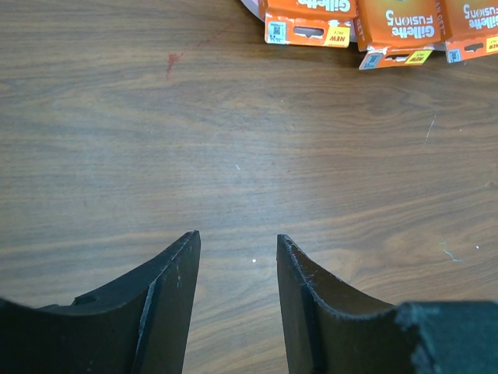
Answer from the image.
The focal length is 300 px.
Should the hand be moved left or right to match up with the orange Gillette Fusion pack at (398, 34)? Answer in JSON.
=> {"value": "right"}
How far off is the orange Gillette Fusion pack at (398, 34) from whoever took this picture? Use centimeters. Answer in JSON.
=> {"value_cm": 33.0}
